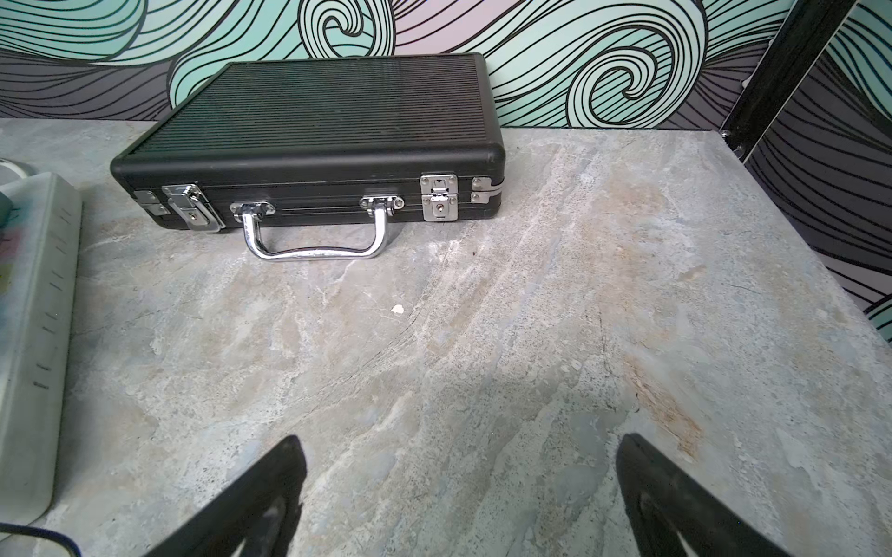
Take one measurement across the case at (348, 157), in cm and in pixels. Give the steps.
Real size ≈ 29.3 cm
Endpoints: (110, 167), (504, 151)
Apparent size = √((504 − 110)² + (167 − 151)²) = 394 px
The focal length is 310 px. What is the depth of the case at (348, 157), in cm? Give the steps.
Distance from the camera = focal length × real size ÷ apparent size = 310 × 29.3 ÷ 394 = 23.1 cm
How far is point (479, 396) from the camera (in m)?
0.189
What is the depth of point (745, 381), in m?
0.193
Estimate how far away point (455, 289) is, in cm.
23.8
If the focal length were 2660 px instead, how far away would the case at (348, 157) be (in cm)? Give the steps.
Distance from the camera = focal length × real size ÷ apparent size = 2660 × 29.3 ÷ 394 = 197.8 cm
